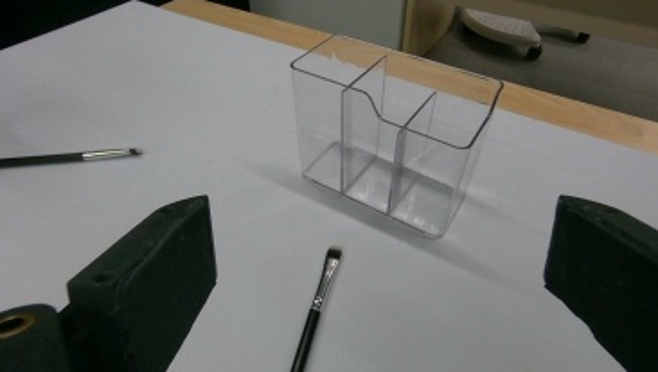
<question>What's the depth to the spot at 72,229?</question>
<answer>0.294 m.</answer>
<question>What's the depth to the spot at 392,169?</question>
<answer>0.261 m.</answer>
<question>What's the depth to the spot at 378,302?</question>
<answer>0.246 m.</answer>
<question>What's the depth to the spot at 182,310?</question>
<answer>0.080 m.</answer>
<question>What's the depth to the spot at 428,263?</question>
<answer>0.266 m.</answer>
